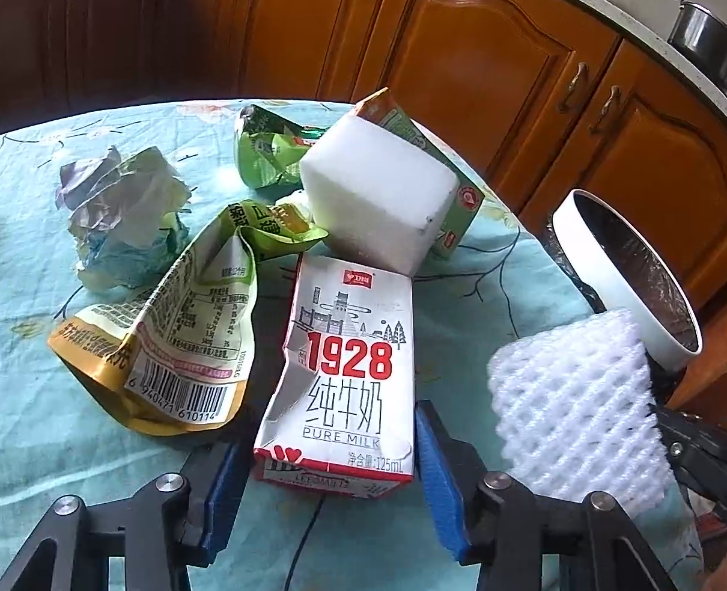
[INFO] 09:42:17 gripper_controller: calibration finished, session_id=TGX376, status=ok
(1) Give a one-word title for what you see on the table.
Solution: Litter
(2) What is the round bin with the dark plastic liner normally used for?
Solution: It is normally used for holding rubbish until it is thrown out.
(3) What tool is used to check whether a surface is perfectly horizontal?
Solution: A spirit level
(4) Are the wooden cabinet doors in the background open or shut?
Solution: The cabinet doors are shut.
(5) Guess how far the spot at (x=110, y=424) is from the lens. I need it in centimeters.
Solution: 10.3
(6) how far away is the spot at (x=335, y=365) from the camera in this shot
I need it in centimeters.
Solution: 11.3
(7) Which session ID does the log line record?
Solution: The log line records session ID TGX376.
